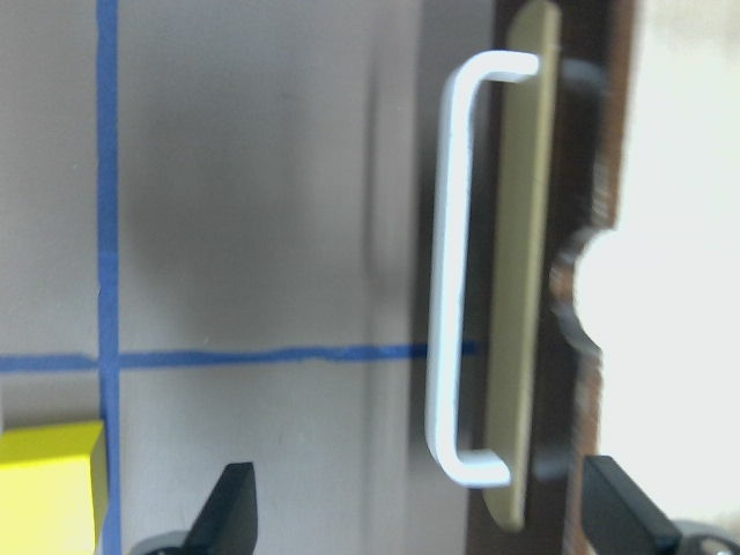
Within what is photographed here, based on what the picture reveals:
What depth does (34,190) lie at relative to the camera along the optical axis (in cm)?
29.3

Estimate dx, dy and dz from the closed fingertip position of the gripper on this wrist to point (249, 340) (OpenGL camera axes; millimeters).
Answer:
(-92, 18, -179)

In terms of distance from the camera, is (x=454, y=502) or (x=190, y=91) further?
(x=454, y=502)

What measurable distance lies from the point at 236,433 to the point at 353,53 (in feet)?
0.83

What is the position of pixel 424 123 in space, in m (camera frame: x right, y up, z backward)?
(0.034, 0.104, -0.361)

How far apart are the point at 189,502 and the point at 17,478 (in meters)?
0.10

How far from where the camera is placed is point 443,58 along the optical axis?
0.36m

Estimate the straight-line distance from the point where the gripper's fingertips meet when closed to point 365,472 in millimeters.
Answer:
230

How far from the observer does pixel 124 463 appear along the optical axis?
32.4 cm

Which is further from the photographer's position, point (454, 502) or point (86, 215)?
point (454, 502)

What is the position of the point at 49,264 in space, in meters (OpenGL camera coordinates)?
(-0.183, 0.007, -0.299)

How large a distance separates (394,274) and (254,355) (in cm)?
10.7

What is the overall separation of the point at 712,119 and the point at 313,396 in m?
0.29

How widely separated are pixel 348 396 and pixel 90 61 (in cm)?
25.4

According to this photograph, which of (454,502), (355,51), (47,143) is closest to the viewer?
(47,143)

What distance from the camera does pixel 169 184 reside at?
314 mm

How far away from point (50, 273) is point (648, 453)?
0.35 m

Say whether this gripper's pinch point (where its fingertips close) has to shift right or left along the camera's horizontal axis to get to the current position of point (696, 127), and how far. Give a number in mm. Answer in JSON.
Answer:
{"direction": "right", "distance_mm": 165}

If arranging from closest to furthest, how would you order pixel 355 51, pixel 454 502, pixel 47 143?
pixel 47 143 → pixel 355 51 → pixel 454 502

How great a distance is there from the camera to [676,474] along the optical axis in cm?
30.8

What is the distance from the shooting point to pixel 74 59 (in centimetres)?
29.2

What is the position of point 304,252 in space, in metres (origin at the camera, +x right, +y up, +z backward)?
(-0.045, 0.015, -0.345)

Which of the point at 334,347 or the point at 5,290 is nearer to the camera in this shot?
the point at 5,290

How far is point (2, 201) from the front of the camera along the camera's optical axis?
28.9 centimetres

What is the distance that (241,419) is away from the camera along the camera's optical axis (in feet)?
1.13

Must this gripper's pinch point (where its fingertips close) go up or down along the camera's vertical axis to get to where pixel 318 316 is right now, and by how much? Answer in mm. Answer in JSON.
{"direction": "up", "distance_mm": 32}

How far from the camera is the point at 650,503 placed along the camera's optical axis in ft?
0.39
